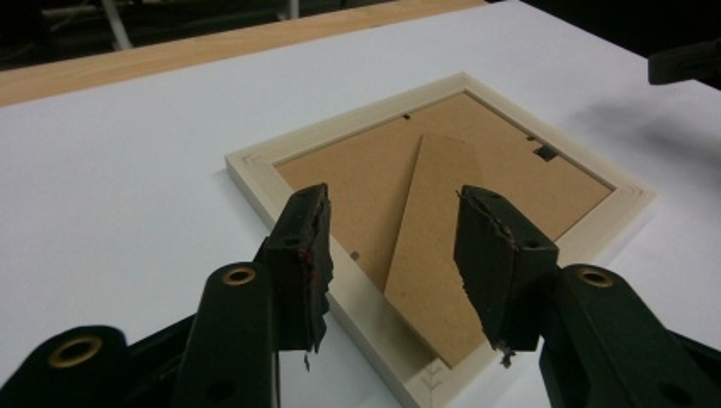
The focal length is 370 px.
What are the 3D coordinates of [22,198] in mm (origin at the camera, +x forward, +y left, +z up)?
(232, 213, 3)

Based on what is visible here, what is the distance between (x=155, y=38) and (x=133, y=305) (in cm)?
175.4

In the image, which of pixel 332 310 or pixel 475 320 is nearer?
pixel 475 320

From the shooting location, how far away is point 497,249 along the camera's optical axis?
8.2 cm

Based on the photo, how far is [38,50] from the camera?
1366 millimetres

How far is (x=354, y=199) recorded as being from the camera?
0.240 metres

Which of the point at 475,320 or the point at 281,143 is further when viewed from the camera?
the point at 281,143

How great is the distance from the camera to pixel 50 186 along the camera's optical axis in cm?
24.0

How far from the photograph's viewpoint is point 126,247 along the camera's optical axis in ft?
0.708

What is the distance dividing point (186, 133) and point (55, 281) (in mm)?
137

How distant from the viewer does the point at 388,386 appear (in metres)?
0.177

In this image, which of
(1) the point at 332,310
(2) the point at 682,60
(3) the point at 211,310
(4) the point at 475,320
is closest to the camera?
(3) the point at 211,310

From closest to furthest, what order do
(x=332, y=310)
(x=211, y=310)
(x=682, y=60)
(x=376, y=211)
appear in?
(x=211, y=310) → (x=332, y=310) → (x=376, y=211) → (x=682, y=60)

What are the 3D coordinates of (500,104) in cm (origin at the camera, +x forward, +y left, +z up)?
(33.2, -12.8, 8.9)

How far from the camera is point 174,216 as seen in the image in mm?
235

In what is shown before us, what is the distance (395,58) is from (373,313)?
0.311 metres

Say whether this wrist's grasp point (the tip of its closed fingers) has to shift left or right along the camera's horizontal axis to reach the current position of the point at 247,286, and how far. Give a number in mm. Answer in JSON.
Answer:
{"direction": "left", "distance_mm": 31}

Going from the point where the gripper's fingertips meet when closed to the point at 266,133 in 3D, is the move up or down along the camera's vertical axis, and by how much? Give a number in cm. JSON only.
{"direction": "up", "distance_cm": 6.3}

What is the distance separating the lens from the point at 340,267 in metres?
0.201

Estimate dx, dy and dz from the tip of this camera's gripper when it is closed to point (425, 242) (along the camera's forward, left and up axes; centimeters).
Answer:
(7.9, -2.4, -1.4)

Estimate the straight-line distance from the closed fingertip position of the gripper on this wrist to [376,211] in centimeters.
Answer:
12.3

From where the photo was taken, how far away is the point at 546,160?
290mm

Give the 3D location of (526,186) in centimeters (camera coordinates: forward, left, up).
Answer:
(26.8, -12.2, 1.3)

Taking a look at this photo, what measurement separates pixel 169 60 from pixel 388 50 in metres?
0.240

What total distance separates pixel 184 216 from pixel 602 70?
49.5 cm

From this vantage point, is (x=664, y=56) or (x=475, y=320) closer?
(x=475, y=320)

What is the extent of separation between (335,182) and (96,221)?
15.1cm
